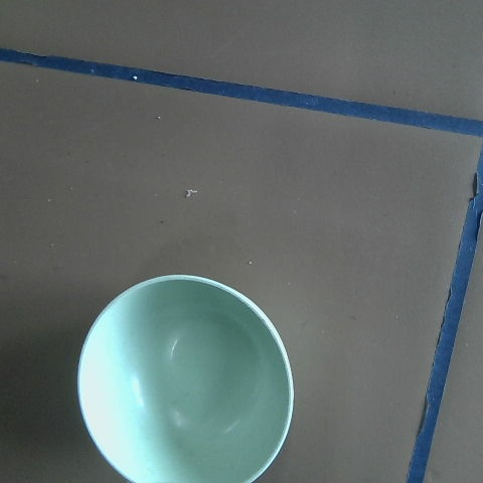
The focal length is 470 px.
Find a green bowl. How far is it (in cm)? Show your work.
Location: (185, 387)
Edge pixels: (78, 379), (291, 379)
Size in pixels = 291 − 78 = 213 px
Actual size ≈ 13.2 cm
Distance from the camera = focal length × actual size ÷ size in pixels = 470 × 13.2 ÷ 213 = 29.1 cm
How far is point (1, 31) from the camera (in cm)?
35.7
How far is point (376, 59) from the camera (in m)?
0.31
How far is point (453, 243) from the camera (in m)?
0.30
